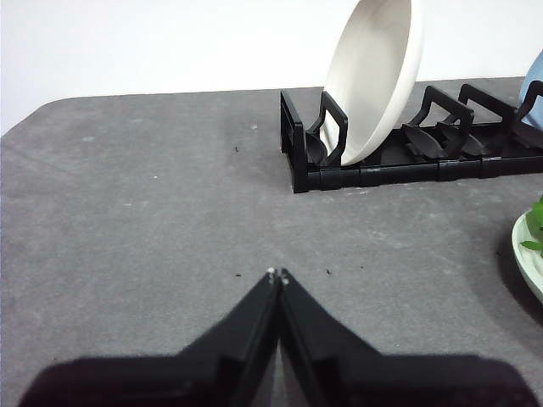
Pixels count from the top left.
1. I'm checking: point [521, 168] further than 0.2m from the camera?
A) No B) Yes
B) Yes
2. Between point [290, 82] and the rack at [382, 175], what's closest to the camera?
A) the rack at [382, 175] B) point [290, 82]
A) the rack at [382, 175]
3. Depth reading at point [194, 231]?
A) 0.355m B) 0.221m
A) 0.355m
4. How far off is point [377, 97] from whoever took this picture?
A) 0.412m B) 0.232m
A) 0.412m
5. Which is nearest the camera out of point [97, 326] and point [81, 197]?
A) point [97, 326] B) point [81, 197]
A) point [97, 326]
6. Can you estimate how far the rack at [382, 175] is from point [97, 326]?
A) 0.662m B) 0.305m
B) 0.305m
7. is the camera less than 0.2m away from point [61, 184]
A) No B) Yes
A) No
